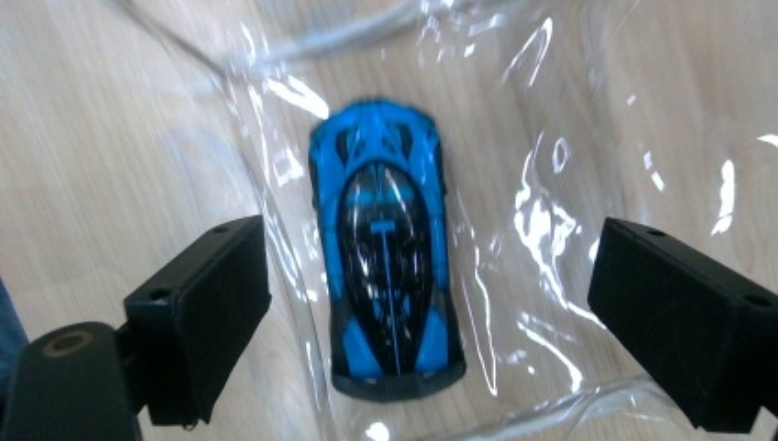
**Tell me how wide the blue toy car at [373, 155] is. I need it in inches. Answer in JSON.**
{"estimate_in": 2.4}

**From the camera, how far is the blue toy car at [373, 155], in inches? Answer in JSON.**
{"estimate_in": 7.7}

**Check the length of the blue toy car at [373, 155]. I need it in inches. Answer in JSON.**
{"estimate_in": 5.8}

